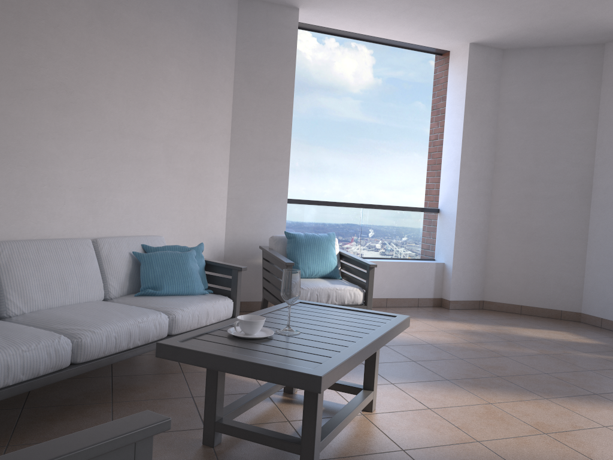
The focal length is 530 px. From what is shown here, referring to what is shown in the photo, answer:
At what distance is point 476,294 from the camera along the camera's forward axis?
597cm

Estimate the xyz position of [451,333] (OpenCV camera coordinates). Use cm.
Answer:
(128, 91, 470)

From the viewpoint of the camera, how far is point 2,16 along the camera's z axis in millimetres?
2825

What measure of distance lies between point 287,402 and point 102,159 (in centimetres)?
199

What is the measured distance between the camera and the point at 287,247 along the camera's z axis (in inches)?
183

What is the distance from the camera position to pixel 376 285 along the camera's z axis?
5.69 meters

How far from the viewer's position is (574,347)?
4.45m

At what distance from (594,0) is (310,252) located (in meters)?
3.17

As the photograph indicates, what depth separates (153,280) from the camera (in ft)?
11.0

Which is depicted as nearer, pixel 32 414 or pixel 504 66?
pixel 32 414

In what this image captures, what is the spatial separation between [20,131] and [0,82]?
0.27 metres

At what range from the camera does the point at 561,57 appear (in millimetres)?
5635

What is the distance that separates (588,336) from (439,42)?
11.0 ft

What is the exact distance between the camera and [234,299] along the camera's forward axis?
144 inches

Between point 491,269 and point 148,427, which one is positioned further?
point 491,269

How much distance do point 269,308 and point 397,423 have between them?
887 millimetres

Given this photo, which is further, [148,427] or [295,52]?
[295,52]

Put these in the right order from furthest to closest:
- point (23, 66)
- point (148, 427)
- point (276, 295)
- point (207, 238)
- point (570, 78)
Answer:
point (570, 78), point (207, 238), point (276, 295), point (23, 66), point (148, 427)

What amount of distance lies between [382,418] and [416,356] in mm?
1274

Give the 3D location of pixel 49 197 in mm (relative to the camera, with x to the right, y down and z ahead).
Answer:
(-1537, -195, 3173)

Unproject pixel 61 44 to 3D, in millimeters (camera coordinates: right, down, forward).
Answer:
(-1462, -1109, 3167)

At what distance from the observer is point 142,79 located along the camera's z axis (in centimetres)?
381

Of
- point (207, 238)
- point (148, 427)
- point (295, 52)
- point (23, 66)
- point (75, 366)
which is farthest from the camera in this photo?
point (295, 52)
